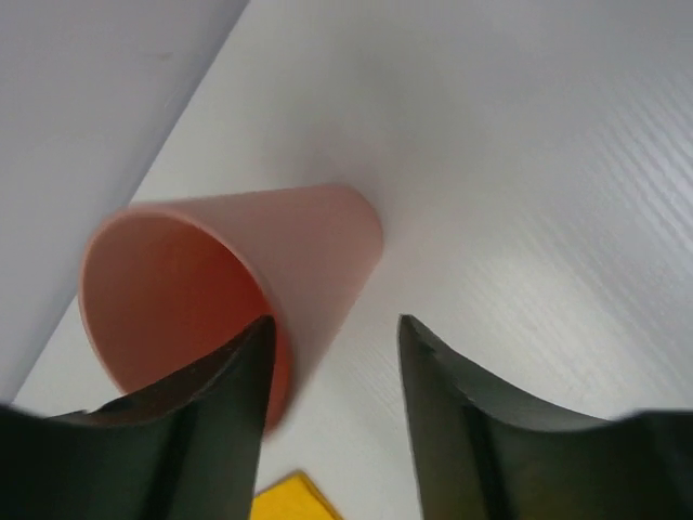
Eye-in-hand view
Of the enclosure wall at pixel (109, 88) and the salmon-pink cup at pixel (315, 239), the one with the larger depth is the enclosure wall.
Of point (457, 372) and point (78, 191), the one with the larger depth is point (78, 191).
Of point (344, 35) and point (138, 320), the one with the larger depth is point (344, 35).
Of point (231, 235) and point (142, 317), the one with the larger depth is point (142, 317).
